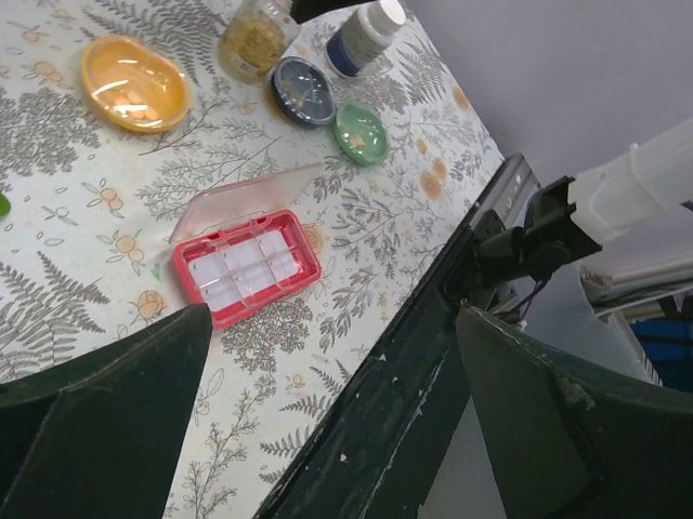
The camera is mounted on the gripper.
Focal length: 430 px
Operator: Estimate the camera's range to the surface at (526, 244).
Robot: ~468 mm.
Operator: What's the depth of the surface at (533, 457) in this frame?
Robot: ~92 mm.
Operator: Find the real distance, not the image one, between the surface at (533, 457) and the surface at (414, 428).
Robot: ~327 mm.
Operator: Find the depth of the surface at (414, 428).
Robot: ~398 mm.
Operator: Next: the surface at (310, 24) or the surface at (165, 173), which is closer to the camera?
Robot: The surface at (165, 173).
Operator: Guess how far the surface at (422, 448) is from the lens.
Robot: ~398 mm.
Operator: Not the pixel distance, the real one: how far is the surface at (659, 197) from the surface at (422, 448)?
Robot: ~313 mm.
